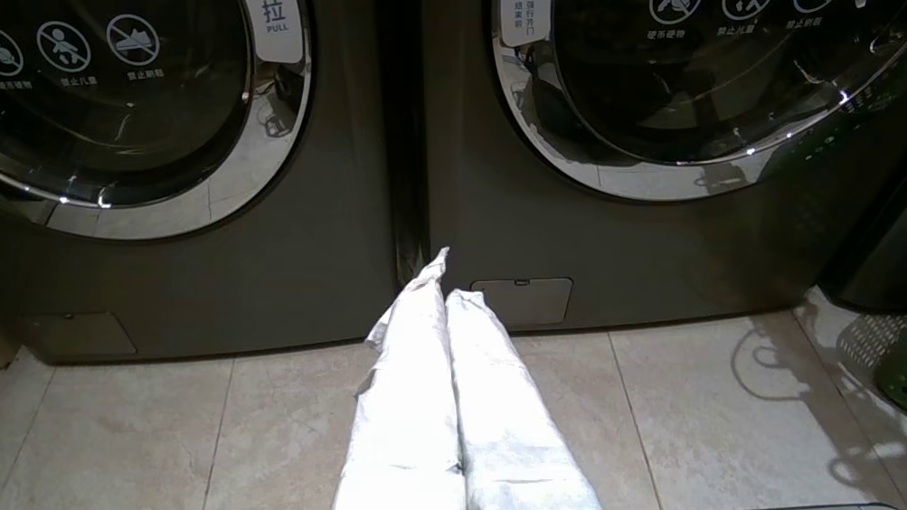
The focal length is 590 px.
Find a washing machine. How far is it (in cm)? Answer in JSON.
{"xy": [667, 136], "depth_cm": 75.3}
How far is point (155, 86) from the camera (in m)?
0.685
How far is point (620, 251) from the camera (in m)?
0.911
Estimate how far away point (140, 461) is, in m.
0.967
